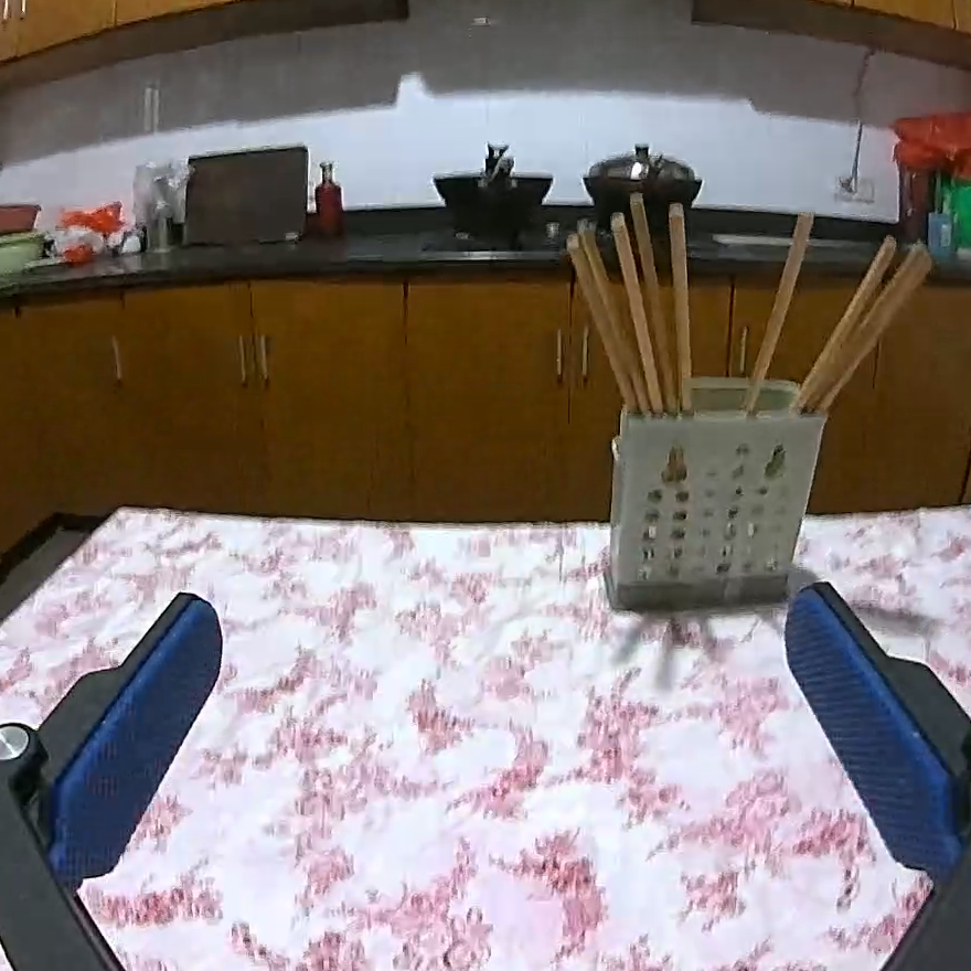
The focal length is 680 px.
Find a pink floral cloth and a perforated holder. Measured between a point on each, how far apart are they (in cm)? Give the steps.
Pink floral cloth: pixel (466, 820), depth ≈ 27.6 cm
Perforated holder: pixel (712, 491), depth ≈ 41.9 cm
Gap across the image ≈ 20.5 cm
Depth gap = 41.9 - 27.6 = 14.3 cm
Straight-line distance = √(gap across the image² + depth gap²) = √(20.5² + 14.3²) = 25.0 cm
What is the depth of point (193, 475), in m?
1.693
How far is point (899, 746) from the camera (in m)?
0.069
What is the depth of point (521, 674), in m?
0.385
